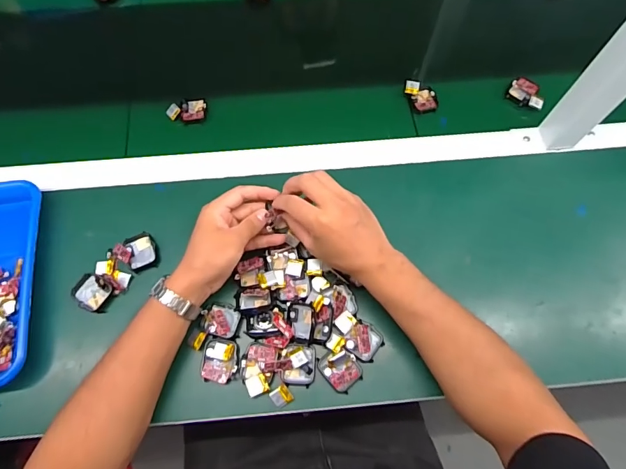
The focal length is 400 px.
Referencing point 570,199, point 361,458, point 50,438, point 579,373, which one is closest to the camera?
point 50,438

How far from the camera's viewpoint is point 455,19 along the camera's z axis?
0.847 metres

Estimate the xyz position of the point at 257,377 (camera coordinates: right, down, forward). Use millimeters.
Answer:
(-60, 154, 435)

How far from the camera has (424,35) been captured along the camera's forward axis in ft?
3.337

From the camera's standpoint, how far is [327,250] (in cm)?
41.4

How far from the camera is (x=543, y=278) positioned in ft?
1.593

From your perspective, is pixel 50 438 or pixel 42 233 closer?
pixel 50 438

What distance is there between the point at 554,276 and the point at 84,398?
526 mm

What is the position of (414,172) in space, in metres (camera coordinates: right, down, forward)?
(0.135, -0.083, 0.537)

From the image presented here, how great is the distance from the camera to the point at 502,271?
0.486 m

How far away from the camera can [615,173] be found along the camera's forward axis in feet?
1.766

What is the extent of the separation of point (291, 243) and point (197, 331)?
14.7cm

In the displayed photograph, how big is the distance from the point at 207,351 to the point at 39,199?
0.284 metres

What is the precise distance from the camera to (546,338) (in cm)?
46.8

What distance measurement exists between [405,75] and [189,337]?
3.042 feet

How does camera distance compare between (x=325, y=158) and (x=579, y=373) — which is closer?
(x=579, y=373)

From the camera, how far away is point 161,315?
412 mm

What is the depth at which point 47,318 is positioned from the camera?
0.467 m

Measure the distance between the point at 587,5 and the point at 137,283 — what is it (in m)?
0.810

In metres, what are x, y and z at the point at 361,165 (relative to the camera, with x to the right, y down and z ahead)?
(0.066, -0.094, 0.552)

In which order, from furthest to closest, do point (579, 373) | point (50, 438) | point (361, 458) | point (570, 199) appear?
1. point (361, 458)
2. point (570, 199)
3. point (579, 373)
4. point (50, 438)

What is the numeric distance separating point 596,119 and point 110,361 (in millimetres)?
611

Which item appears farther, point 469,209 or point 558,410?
point 469,209
